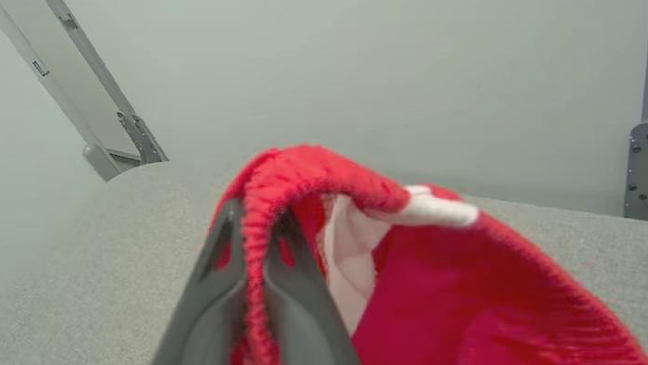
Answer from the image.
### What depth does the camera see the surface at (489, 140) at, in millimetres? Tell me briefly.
649 mm.

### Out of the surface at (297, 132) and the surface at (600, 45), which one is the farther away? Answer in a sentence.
I'd go with the surface at (297, 132).

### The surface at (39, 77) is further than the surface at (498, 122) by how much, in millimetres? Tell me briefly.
by 268 mm

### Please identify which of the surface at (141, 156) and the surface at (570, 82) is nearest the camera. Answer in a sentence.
That's the surface at (570, 82).

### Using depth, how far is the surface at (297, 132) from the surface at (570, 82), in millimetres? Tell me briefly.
408 mm or so.

